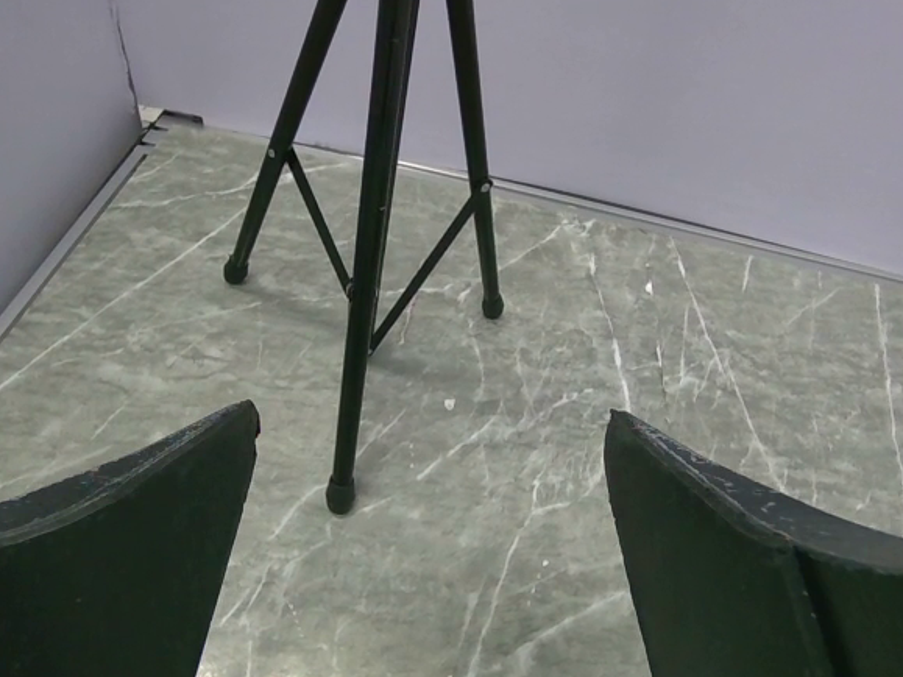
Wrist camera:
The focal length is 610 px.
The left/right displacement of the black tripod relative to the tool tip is 0.018 metres to the left.
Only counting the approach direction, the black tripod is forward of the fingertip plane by 0.191 metres.
